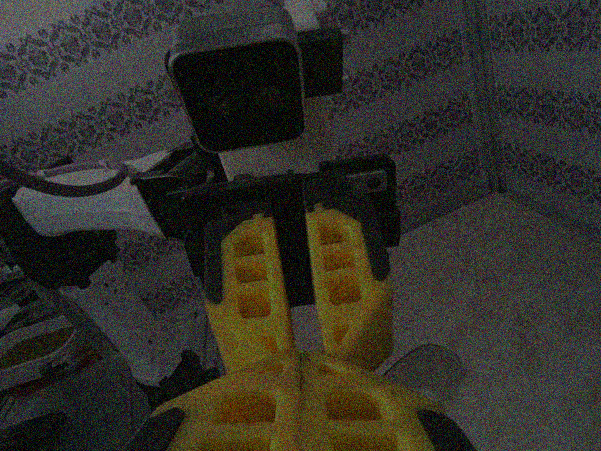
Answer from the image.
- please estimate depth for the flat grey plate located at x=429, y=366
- 0.554 m
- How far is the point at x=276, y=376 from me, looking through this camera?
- 0.076 m
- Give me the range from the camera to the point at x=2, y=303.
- 1.314 m
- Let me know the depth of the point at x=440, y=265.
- 0.730 m
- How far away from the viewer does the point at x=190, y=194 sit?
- 0.155 m
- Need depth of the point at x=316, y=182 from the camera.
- 0.154 m
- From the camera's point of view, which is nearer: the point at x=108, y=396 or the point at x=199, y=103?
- the point at x=199, y=103
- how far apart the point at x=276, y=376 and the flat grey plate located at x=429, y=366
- 0.547 m
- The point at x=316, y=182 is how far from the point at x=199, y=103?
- 0.055 m
